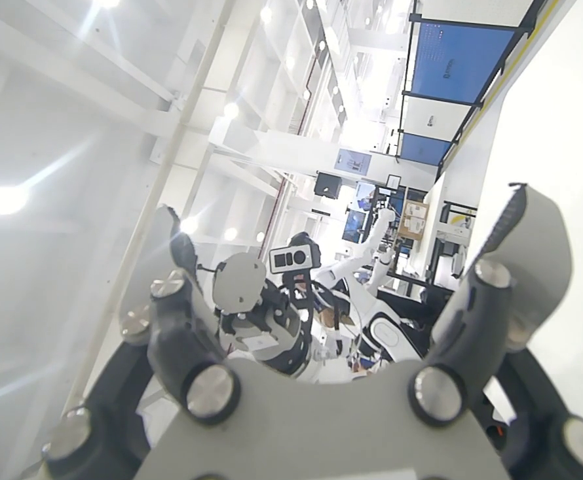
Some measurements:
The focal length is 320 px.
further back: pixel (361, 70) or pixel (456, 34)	Pixel (361, 70)
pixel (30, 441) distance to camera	5.19 meters
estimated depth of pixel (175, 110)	4.74 meters
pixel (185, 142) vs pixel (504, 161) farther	Pixel (185, 142)
